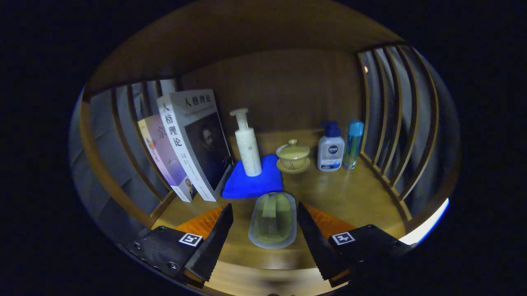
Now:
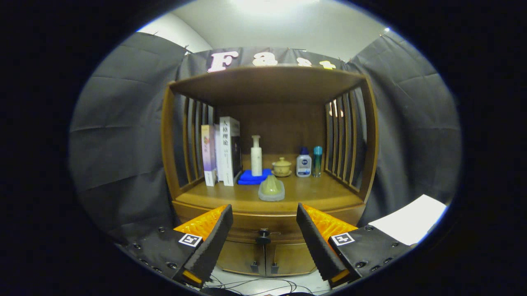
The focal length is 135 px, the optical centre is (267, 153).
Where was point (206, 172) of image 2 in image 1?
[173, 186]
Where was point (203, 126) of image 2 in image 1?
[140, 123]
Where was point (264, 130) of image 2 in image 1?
[258, 96]
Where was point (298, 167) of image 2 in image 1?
[321, 157]
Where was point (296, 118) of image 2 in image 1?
[311, 71]
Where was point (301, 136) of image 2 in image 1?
[323, 101]
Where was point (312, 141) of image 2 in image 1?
[341, 110]
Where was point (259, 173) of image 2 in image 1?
[256, 172]
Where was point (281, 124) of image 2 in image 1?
[286, 81]
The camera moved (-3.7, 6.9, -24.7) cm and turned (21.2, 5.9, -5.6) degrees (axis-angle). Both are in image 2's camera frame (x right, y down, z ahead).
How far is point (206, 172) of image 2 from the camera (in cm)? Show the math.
Same point in image 1: (173, 186)
Lens distortion: too large to triangulate
Depth ≈ 41.5 cm
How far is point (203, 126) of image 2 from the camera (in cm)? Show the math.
Same point in image 1: (140, 123)
Lens distortion: too large to triangulate
Depth ≈ 40.1 cm
